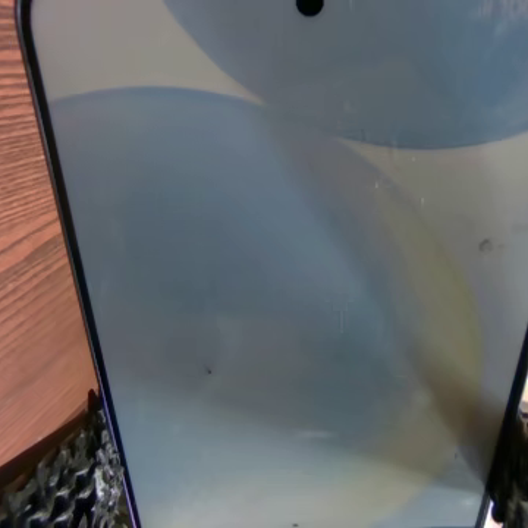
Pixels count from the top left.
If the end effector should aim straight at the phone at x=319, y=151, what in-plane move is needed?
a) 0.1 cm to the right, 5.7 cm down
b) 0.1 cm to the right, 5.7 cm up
b) 0.1 cm to the right, 5.7 cm up
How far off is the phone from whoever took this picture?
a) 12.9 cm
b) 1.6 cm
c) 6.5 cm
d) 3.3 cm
c) 6.5 cm
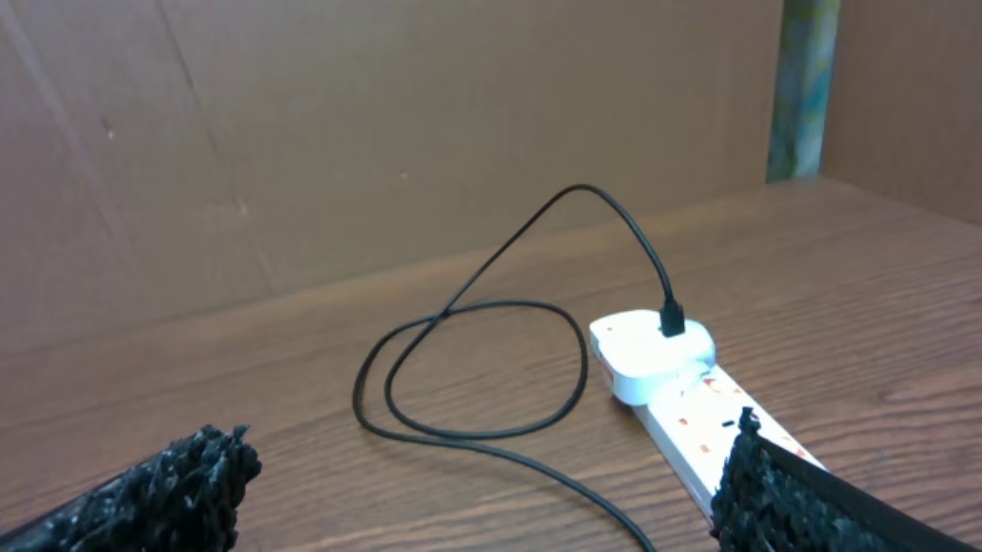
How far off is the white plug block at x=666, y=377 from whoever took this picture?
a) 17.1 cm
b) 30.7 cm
b) 30.7 cm
